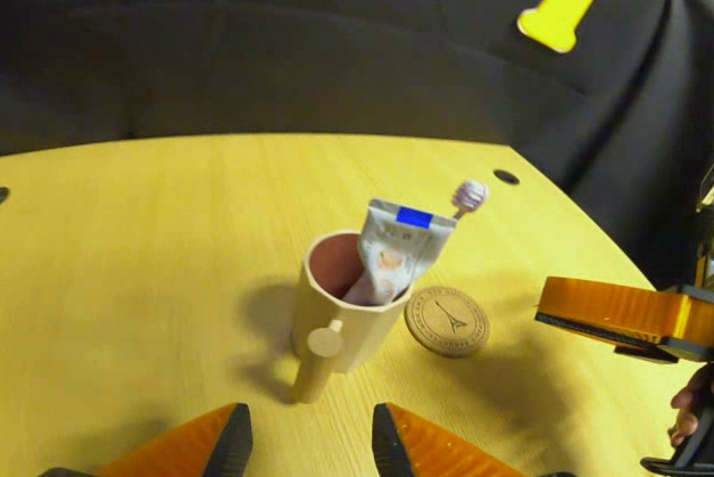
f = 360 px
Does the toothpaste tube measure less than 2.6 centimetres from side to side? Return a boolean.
False
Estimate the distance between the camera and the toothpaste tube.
19.3 centimetres.
